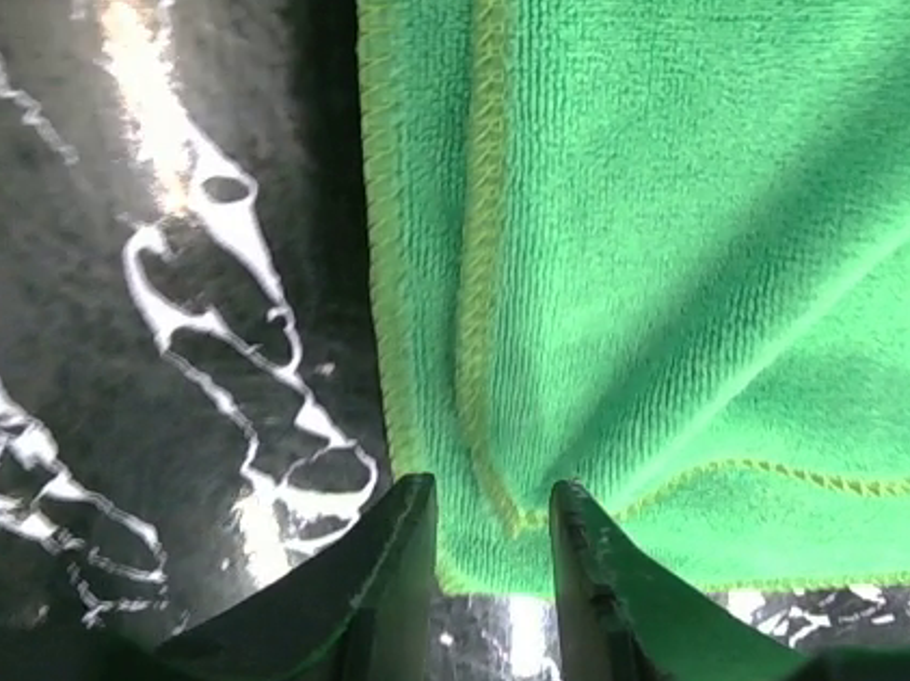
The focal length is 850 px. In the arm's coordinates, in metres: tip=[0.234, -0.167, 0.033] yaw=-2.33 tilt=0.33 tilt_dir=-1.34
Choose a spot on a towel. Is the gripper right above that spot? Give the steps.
Towel: at (781, 174)
Where the gripper would land: (479, 452)
Offset right in the image ≈ 0.052 m
Offset up in the image ≈ 0.052 m
Image right, in the arm's axes = (cos(yaw), sin(yaw)) = (cos(-2.33), sin(-2.33)) = (-0.688, -0.725)
Image up, in the arm's axes = (-sin(yaw), cos(yaw)) = (0.725, -0.688)
Move = offset right × image right + offset up × image up = 0.052 × (-0.688, -0.725) + 0.052 × (0.725, -0.688) = (0.002, -0.073) m
Goal = tip + move = (0.234, -0.167) + (0.002, -0.073) = (0.236, -0.240) m
Distance to move = √(0.002² + (-0.073)²) = 0.073 m
Lined up (within 0.02 m)? 0.073 ≥ 0.02, so no
